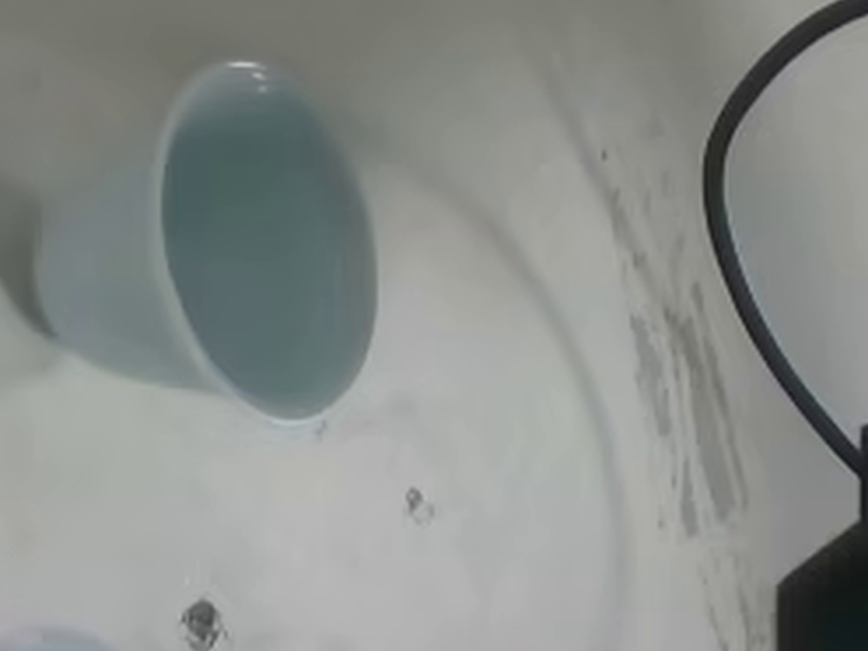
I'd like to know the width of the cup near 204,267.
5.2 centimeters

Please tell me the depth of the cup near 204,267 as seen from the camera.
36.4 centimeters

